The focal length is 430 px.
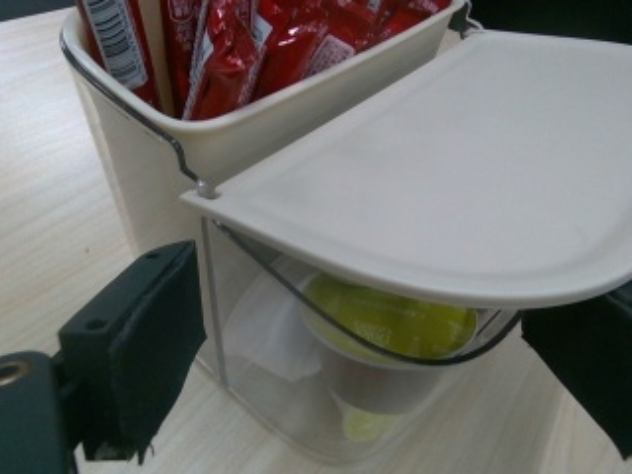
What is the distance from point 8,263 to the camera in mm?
223

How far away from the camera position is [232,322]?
14.9 centimetres

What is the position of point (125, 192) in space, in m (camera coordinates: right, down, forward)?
(-0.063, -0.015, 0.142)

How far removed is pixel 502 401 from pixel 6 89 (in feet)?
1.267

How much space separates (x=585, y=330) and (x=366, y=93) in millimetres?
93

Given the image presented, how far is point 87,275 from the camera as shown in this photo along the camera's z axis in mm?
225

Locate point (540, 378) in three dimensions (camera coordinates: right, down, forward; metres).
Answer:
(0.118, 0.074, 0.222)

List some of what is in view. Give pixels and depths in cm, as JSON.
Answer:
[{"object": "yellow-green pod", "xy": [390, 320], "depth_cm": 12.2}]

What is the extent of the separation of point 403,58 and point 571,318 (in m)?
0.106

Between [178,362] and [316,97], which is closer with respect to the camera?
[178,362]

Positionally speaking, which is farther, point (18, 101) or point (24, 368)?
point (18, 101)

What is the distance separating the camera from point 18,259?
225mm

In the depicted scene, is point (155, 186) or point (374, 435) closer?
point (155, 186)

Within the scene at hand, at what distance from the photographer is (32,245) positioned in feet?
0.760

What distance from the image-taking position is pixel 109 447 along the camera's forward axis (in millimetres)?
67

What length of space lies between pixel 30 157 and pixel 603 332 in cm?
31.4

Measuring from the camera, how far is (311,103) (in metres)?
0.119

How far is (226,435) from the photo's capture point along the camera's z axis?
184 mm
